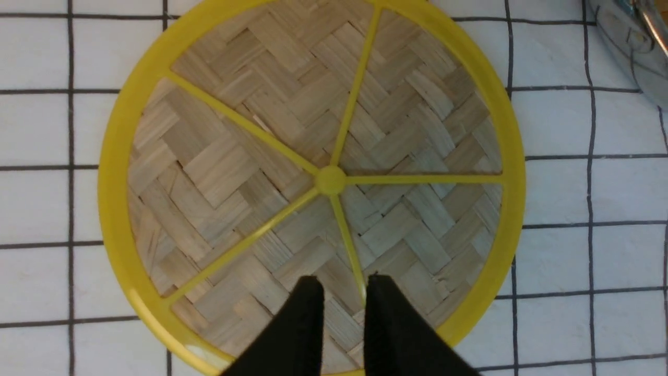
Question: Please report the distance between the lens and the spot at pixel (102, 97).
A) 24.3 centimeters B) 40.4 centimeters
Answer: A) 24.3 centimeters

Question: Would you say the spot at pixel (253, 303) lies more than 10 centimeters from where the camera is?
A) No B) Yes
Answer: B) Yes

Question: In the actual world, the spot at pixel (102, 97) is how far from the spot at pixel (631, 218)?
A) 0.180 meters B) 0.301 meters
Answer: B) 0.301 meters

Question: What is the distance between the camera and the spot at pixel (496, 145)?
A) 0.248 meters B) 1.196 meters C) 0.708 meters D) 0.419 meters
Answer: A) 0.248 meters

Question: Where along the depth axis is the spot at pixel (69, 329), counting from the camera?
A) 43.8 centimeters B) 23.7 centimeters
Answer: B) 23.7 centimeters

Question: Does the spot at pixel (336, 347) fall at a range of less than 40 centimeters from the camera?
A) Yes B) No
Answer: A) Yes

